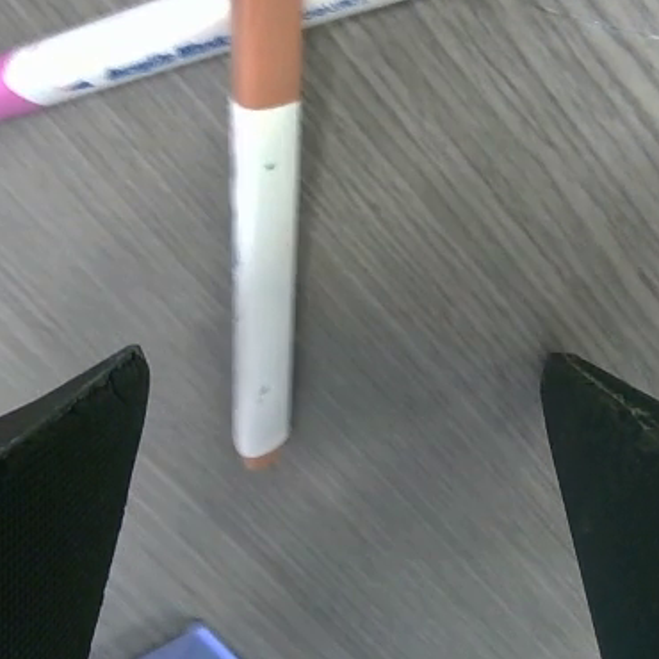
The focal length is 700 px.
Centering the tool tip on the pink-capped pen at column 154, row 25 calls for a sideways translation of 3.6 cm left.
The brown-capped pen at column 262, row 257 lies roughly 3.0 cm from the fingertips.
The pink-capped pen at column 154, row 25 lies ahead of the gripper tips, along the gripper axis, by 3.8 cm.
